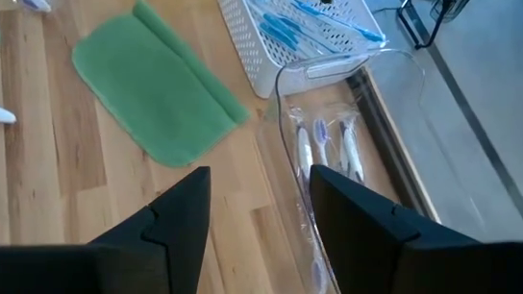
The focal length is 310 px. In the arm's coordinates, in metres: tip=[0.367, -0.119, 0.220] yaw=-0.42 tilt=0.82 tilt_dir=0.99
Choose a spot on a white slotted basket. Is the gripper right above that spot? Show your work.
White slotted basket: pixel (258, 41)
Going straight down, the gripper lands at: (207, 237)
Error right in the image ≈ 0.036 m
Error up in the image ≈ 0.178 m
Image right, in the arm's axes = (cos(yaw), sin(yaw)) = (cos(-0.42), sin(-0.42)) = (0.913, -0.408)
Image up, in the arm's axes = (-sin(yaw), cos(yaw)) = (0.408, 0.913)
Move = error right · image right + error up · image up = 0.036 · (0.913, -0.408) + 0.178 · (0.408, 0.913) = (0.105, 0.148) m
Goal = tip + move = (0.367, -0.119) + (0.105, 0.148) = (0.472, 0.029) m
Distance to move = √(0.105² + 0.148²) = 0.181 m
Lined up (within 0.02 m)? 0.181 ≥ 0.02, so no
